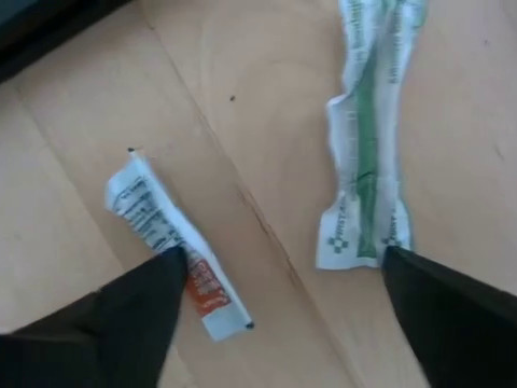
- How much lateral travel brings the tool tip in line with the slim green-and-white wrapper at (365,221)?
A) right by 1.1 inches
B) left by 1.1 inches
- A)
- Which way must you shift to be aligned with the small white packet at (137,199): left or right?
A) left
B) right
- A)
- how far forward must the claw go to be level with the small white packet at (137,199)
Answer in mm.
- 7 millimetres
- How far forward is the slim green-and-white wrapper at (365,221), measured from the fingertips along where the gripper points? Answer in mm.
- 9 millimetres
